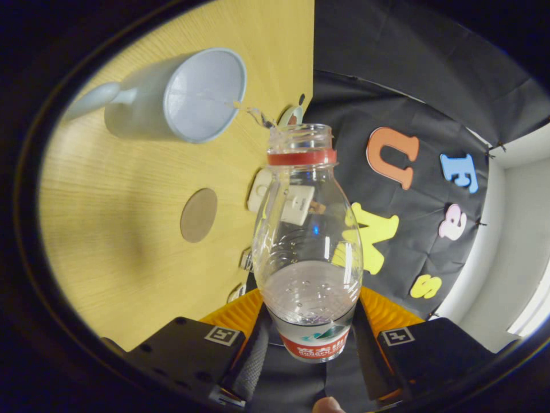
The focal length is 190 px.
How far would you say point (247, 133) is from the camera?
0.423 m

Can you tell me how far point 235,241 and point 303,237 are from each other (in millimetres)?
521

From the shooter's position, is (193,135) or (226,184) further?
(226,184)

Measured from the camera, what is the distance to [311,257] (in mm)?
81

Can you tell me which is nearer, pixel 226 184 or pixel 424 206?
pixel 226 184

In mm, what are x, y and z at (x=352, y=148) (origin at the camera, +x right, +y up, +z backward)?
(340, 310, -765)

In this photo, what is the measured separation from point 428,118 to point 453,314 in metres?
1.889

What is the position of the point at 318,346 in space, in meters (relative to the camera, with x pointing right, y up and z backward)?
(0.023, -0.108, -0.090)

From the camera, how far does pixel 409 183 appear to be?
29.80 inches

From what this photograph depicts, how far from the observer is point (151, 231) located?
244 millimetres

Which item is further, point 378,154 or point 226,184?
point 378,154

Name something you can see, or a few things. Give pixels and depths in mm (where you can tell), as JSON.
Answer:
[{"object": "bottle", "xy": [306, 241], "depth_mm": 81}, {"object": "cup", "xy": [175, 94]}, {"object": "table", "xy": [112, 229]}, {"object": "round brown coaster", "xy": [199, 215], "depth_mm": 358}]

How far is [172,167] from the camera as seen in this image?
255 mm

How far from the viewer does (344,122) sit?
0.763 meters

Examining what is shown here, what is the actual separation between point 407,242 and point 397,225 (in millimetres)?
132

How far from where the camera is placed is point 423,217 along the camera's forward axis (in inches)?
29.87

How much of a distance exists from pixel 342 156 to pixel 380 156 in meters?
0.196

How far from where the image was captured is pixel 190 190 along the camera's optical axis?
1.031 ft
